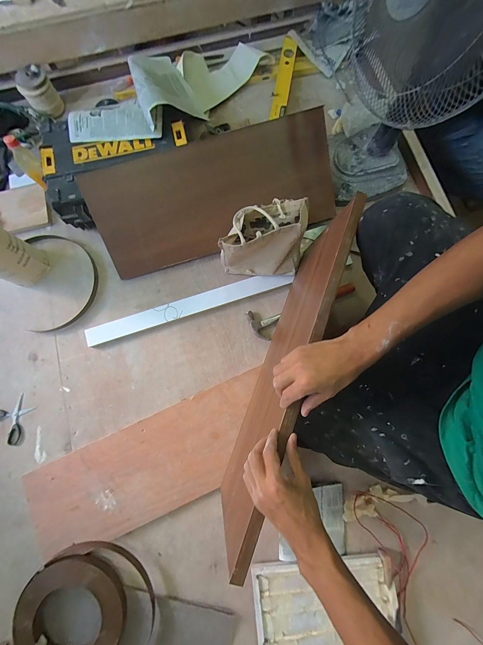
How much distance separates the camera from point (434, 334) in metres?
0.466

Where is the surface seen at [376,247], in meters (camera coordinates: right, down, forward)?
(0.248, -0.137, 0.473)

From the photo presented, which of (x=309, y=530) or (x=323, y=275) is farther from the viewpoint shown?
(x=323, y=275)

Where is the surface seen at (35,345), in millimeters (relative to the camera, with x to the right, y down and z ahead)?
(-613, 69, 766)

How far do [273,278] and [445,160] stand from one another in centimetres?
81.6

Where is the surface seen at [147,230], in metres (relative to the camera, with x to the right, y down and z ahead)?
(-0.266, -0.259, 0.729)

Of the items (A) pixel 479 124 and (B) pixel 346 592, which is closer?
(B) pixel 346 592

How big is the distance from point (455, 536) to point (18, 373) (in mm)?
1294

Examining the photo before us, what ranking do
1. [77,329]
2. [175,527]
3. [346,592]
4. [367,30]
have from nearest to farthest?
[346,592], [175,527], [77,329], [367,30]

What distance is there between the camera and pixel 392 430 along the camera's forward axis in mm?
460

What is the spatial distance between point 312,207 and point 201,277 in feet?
1.364

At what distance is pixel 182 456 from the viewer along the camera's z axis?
688 mm

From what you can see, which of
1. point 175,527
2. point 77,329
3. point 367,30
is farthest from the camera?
point 367,30

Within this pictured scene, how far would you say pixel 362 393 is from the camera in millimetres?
503

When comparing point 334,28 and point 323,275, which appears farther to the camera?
point 334,28

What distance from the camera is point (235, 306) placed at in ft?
2.530

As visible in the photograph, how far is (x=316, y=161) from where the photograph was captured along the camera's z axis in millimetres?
770

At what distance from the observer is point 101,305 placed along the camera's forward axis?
79.9 centimetres

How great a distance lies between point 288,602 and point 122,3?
5.833 ft

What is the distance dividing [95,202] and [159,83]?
1.652 feet

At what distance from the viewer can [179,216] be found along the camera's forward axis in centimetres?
72.8

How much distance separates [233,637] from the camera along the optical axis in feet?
2.029

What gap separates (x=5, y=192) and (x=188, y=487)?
3.577ft
